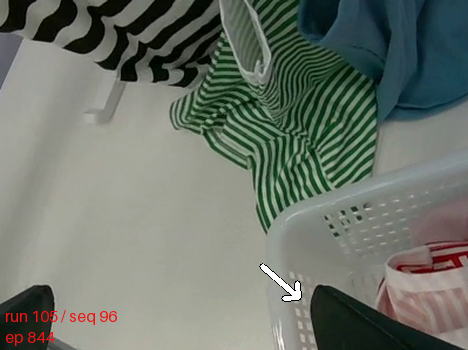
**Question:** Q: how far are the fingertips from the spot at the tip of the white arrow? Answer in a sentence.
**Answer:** The fingertips are 0.241 m from the spot at the tip of the white arrow.

